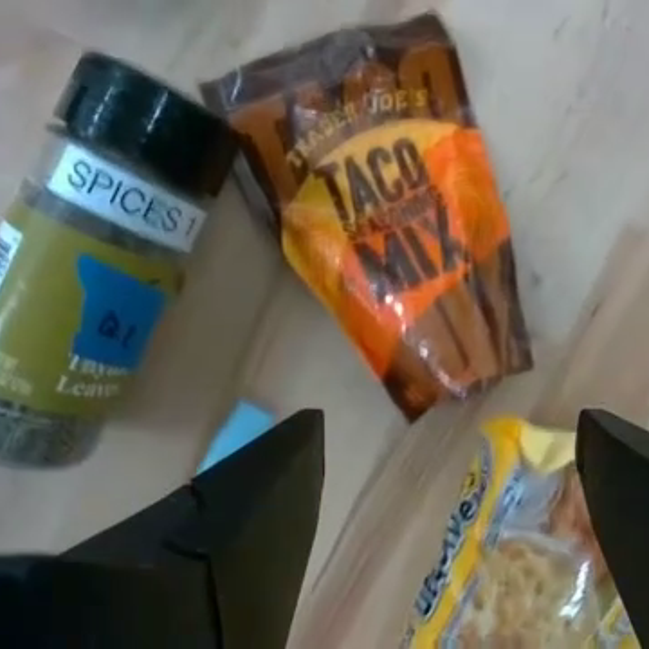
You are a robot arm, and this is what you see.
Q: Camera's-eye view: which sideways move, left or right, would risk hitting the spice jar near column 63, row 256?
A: Left
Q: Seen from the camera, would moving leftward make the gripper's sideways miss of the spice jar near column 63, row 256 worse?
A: No
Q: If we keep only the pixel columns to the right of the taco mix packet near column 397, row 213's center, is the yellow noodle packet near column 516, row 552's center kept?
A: Yes
